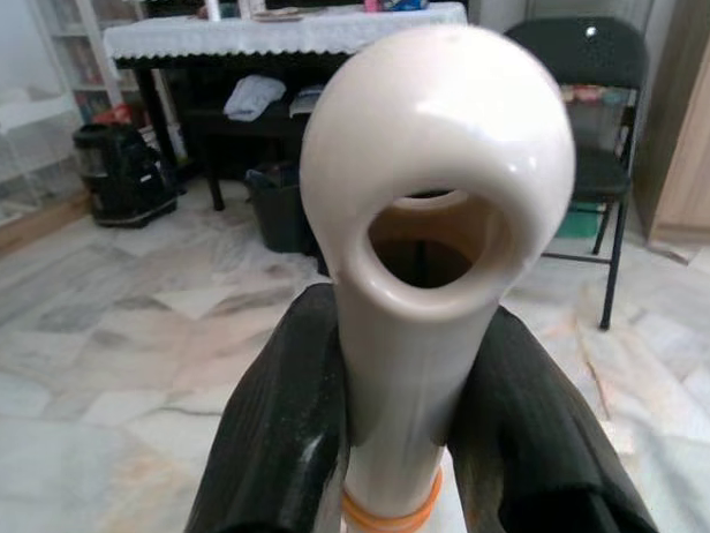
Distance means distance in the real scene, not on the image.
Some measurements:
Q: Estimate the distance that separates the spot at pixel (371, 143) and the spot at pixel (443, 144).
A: Around 1 cm
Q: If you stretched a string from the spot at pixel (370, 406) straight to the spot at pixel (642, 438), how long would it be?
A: Around 115 cm
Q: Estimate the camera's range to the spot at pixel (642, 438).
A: Around 99 cm
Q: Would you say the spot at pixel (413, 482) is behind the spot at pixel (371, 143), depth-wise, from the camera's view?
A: Yes
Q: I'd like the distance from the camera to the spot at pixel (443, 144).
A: Around 7 cm
